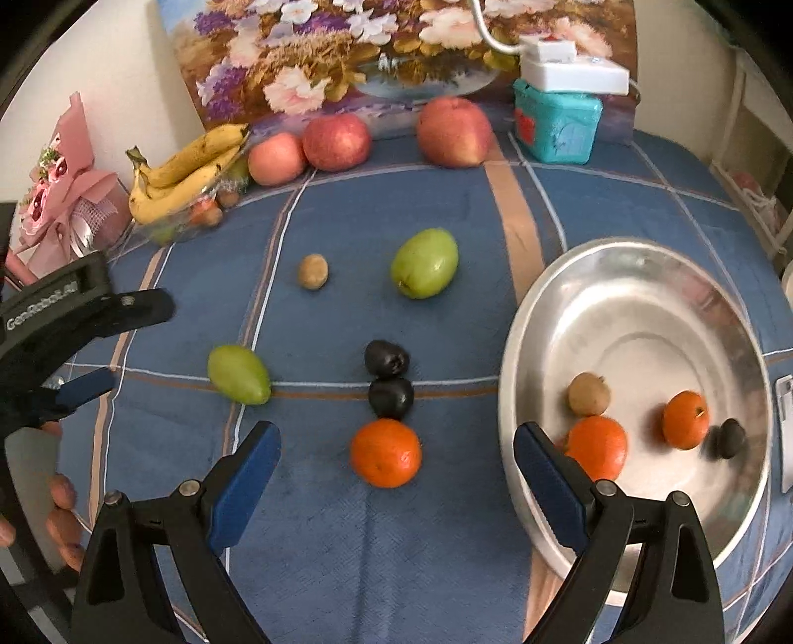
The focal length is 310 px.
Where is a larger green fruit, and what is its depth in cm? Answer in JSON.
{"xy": [425, 263], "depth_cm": 17.6}
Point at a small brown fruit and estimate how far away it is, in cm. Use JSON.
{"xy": [313, 271], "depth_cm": 20.8}
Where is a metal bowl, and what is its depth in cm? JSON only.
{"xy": [645, 278], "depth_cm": 16.0}
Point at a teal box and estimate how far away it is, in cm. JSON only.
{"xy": [555, 127], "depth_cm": 20.5}
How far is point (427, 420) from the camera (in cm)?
16.5
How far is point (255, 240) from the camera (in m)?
0.263
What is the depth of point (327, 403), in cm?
18.0
